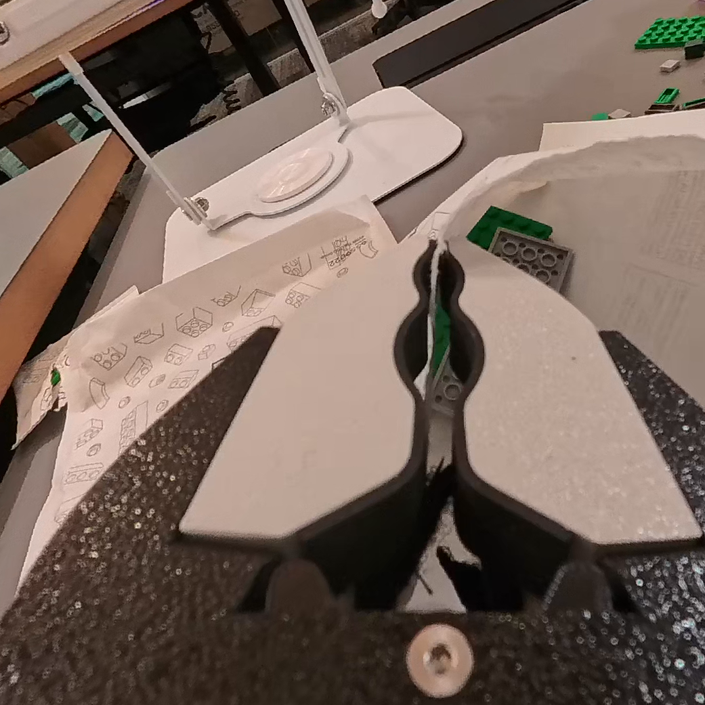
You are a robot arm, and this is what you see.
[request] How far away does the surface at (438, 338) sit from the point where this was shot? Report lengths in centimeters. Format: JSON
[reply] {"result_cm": 15.3}
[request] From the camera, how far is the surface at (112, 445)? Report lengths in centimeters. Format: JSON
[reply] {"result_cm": 29.7}
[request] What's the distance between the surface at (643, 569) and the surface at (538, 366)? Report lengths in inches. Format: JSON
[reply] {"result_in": 1.3}
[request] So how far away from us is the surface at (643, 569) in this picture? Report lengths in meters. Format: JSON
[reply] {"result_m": 0.060}
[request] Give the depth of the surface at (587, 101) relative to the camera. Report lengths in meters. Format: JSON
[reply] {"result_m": 0.299}
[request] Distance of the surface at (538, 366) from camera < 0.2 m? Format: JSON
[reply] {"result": true}
